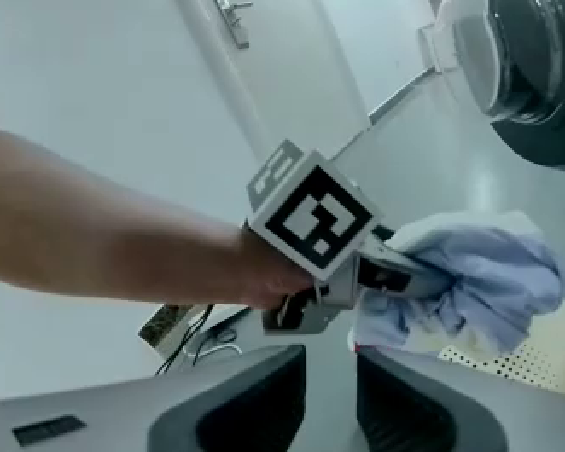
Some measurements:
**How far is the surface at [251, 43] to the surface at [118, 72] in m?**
0.70 m

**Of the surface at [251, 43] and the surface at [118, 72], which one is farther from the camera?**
The surface at [251, 43]

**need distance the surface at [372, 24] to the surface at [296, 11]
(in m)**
1.20 m

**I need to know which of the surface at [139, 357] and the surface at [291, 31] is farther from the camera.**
The surface at [291, 31]

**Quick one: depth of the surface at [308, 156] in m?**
0.15 m

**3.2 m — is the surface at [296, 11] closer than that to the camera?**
Yep

